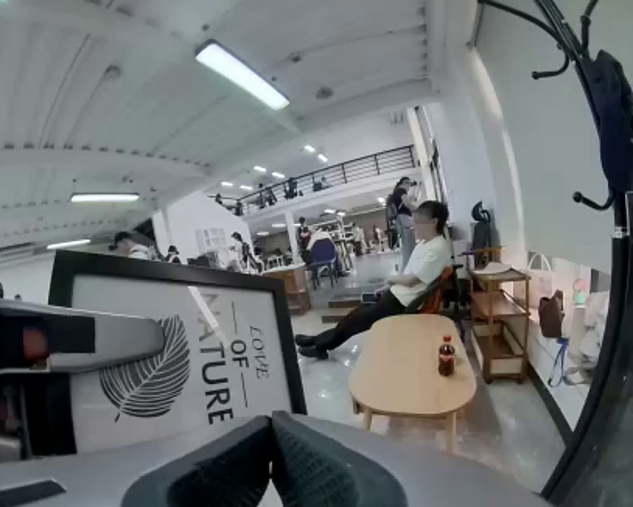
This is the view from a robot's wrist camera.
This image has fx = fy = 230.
From the camera, how far is the spot at pixel x=367, y=94 (cm)? Just the number.
Answer: 309
Estimate depth: the spot at pixel x=190, y=100. Measure in cm. Just the number.
Answer: 232
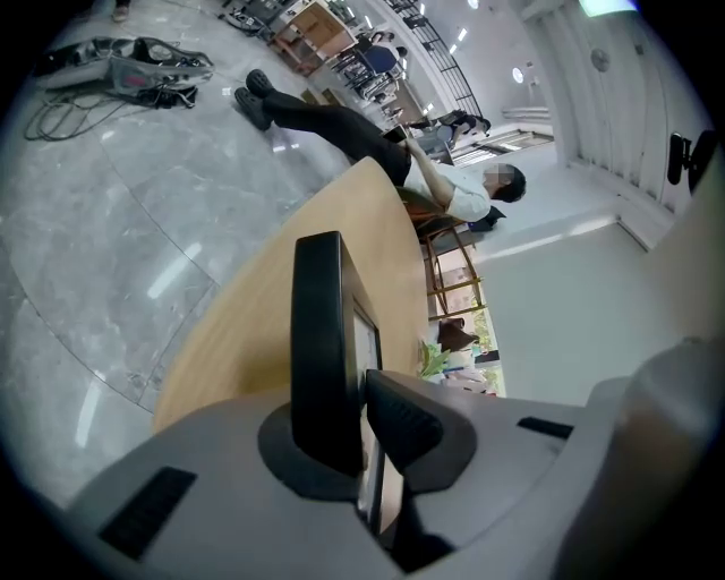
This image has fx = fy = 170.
From the camera, how far is the spot at pixel x=340, y=295 (cm)? Just the number.
Answer: 7
Estimate depth: the spot at pixel x=290, y=177. Measure in cm. Just the number.
Answer: 81
